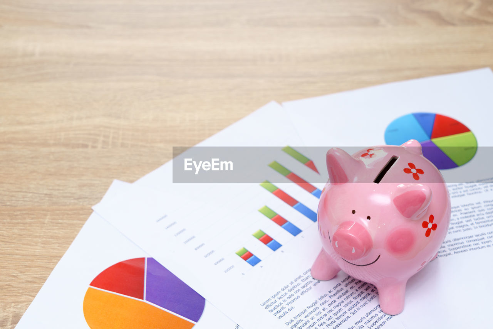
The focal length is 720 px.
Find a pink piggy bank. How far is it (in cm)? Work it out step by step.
Position in the image: (381, 218)
Edges: (382, 309), (396, 147)
Apparent span = √((396 − 382)² + (309 − 147)²) = 163 px
Real span ≈ 10.5 cm
Distance from the camera = focal length × real span ÷ apparent span = 720 × 10.5 ÷ 163 = 46.4 cm
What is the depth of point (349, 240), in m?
0.447
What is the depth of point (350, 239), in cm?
44.7
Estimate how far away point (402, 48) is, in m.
0.670
